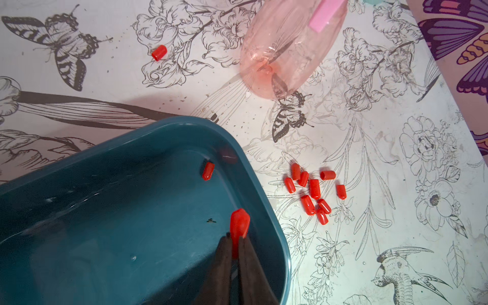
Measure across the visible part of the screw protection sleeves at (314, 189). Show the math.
True size ≈ 2.4 cm
Endpoints: (313, 179), (316, 199)
Size in pixels = √((316 - 313)² + (199 - 179)²) = 20 px
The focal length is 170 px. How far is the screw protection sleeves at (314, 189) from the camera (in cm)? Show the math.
Depth = focal length · true size / size in pixels = 170 · 2.4 / 20 = 20.4 cm
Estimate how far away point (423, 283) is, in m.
0.24
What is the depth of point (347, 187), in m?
0.24
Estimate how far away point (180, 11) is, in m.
0.22
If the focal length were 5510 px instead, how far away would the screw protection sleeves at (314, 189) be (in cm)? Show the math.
Depth = focal length · true size / size in pixels = 5510 · 2.4 / 20 = 661.2 cm
